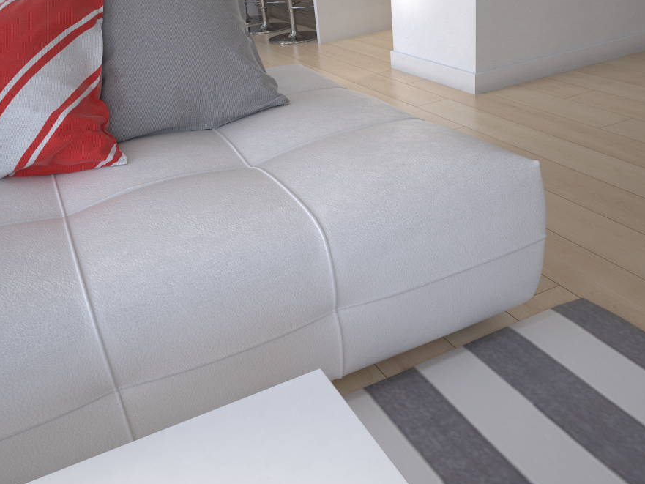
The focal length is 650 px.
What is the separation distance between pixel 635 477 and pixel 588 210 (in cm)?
103

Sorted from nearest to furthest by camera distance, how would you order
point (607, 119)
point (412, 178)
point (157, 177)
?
point (412, 178) → point (157, 177) → point (607, 119)

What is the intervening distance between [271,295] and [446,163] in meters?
0.45

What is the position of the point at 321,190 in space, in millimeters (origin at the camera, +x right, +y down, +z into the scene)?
(-1, -101, 1257)

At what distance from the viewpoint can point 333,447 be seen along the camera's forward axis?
0.65 meters

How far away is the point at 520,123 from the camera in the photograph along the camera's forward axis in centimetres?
269

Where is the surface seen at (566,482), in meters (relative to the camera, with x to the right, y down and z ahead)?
(0.41, 0.40, 1.10)

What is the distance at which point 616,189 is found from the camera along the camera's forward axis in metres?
2.07

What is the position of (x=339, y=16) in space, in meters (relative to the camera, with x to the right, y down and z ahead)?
(0.12, -1.59, 4.54)

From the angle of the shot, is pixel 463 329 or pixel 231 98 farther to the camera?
pixel 231 98

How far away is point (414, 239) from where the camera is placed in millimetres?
1226

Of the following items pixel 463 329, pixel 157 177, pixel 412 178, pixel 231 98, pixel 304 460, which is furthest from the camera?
pixel 231 98

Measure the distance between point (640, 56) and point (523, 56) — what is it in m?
0.72

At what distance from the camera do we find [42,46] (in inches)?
56.3

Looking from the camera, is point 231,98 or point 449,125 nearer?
point 231,98

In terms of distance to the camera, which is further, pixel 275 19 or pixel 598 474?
pixel 275 19

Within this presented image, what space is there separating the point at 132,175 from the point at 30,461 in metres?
0.63

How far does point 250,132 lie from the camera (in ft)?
5.27

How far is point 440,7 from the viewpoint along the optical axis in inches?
125

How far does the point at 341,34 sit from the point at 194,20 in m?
3.18

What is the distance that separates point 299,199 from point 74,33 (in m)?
0.71

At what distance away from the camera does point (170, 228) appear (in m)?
1.16

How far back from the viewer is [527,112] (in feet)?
9.19
